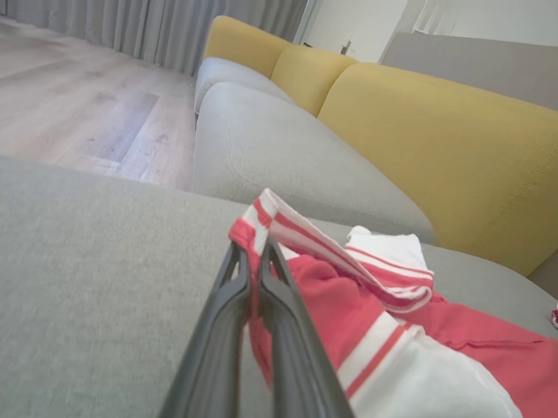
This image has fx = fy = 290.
Is the spot at (235, 192) farther from the camera than the spot at (144, 69), or is it the other way around?
the spot at (144, 69)
Is the spot at (328, 69) farther from the camera than the spot at (446, 51), or is it the other way around?
the spot at (328, 69)
Is the spot at (178, 169) farther from the camera than the spot at (92, 75), or is it the other way around?
the spot at (92, 75)
What's the camera depth reading for the spot at (92, 327)?
0.14 m
Tell me how far it is between the spot at (144, 69) and the spot at (235, 192).
2.66 m
How distant is the spot at (446, 51) from the spot at (92, 75)?
2.07 m
